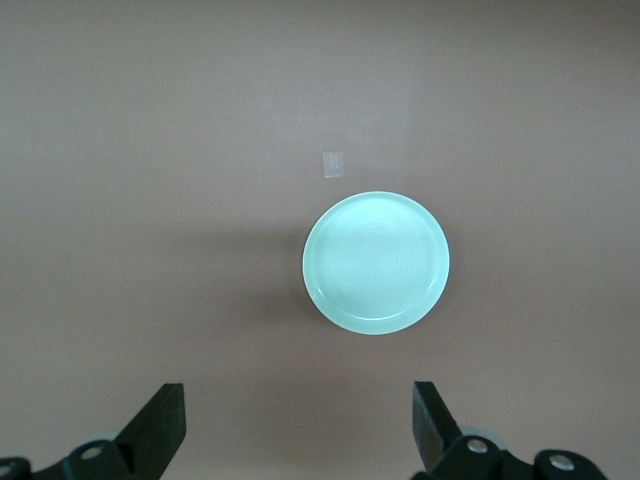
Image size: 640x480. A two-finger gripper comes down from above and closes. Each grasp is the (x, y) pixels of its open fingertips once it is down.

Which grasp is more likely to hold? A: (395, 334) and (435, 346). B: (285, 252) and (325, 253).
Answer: B

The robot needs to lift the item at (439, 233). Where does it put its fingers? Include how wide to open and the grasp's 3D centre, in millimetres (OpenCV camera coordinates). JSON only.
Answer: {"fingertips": [[401, 296], [434, 321]], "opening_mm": 57, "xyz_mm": [125, 85, 507]}

